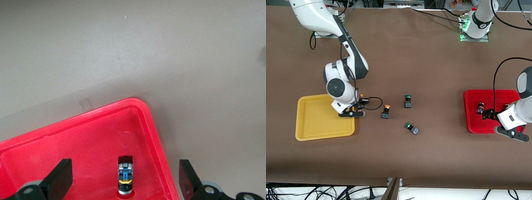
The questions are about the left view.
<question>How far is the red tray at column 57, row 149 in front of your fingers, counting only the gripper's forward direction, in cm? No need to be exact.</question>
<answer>19</answer>
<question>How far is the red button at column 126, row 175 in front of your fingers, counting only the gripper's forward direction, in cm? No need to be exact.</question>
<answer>17</answer>
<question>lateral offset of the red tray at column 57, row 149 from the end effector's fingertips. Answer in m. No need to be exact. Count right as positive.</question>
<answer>-0.15</answer>
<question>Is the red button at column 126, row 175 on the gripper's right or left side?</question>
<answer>left</answer>
